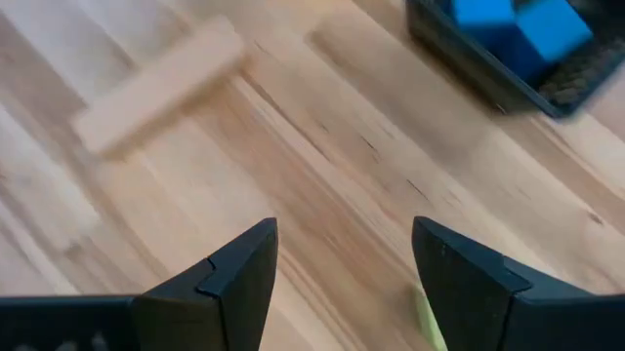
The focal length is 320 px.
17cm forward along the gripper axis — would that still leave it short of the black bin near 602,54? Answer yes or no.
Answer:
no
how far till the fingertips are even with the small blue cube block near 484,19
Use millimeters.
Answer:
97mm ahead.
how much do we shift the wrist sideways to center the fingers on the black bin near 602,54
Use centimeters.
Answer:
My estimate is 15.0cm right.
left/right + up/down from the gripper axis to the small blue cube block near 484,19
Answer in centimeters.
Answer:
Go 8.1cm right and 7.7cm up.
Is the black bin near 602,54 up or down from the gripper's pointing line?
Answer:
Move the gripper up.
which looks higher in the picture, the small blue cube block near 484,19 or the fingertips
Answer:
In the picture, the small blue cube block near 484,19 appears higher than the fingertips.
